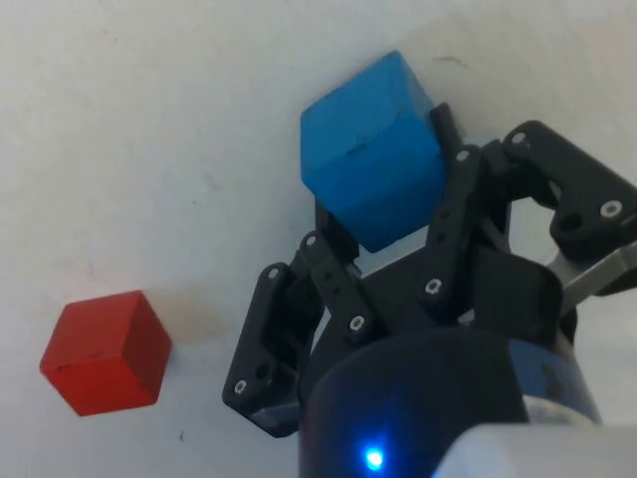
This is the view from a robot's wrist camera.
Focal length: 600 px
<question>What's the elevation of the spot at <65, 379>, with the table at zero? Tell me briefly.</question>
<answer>Relative to the table, the height of the spot at <65, 379> is 5.0cm.</answer>
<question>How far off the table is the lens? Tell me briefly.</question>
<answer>The camera is 26.3cm above the table.</answer>
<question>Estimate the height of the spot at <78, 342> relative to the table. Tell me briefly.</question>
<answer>The spot at <78, 342> is 3.5cm above the table.</answer>
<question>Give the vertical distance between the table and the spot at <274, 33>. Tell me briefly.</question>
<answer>The spot at <274, 33> is 0.0cm above the table.</answer>
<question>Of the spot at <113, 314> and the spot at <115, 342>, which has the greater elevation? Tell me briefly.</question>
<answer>Of the spot at <113, 314> and the spot at <115, 342>, the spot at <115, 342> is higher.</answer>
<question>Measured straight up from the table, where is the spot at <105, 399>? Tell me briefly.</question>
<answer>Relative to the table, the height of the spot at <105, 399> is 5.0cm.</answer>
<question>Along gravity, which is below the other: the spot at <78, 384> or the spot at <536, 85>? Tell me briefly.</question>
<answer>Of the spot at <78, 384> and the spot at <536, 85>, the spot at <536, 85> is lower.</answer>
